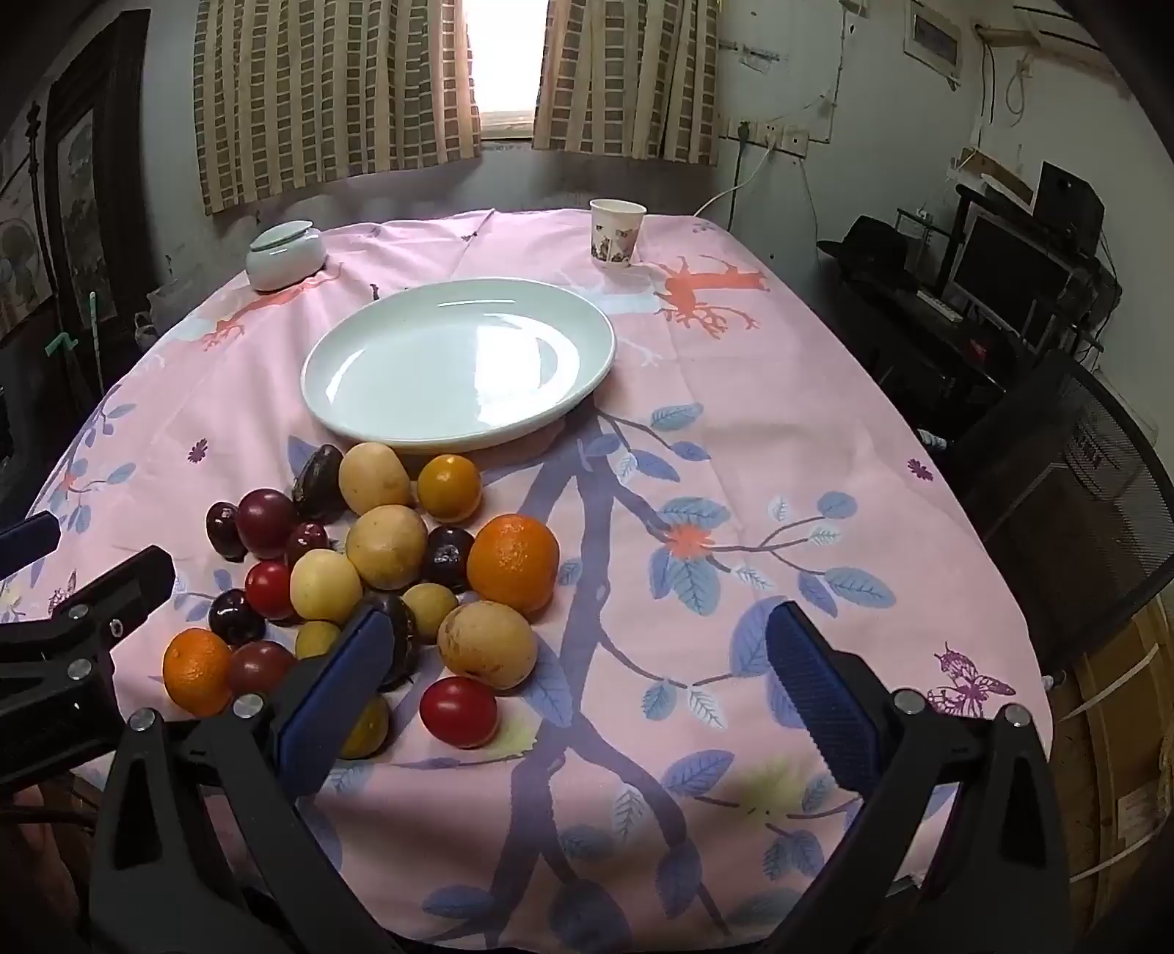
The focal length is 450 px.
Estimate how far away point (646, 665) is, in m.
0.195
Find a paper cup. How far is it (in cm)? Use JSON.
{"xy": [617, 220], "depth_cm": 48.6}
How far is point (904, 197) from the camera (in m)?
0.965
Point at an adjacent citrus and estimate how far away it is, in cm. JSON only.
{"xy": [511, 568], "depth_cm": 19.2}
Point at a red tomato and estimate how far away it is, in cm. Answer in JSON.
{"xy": [458, 710], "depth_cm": 15.4}
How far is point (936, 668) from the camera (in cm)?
17.3
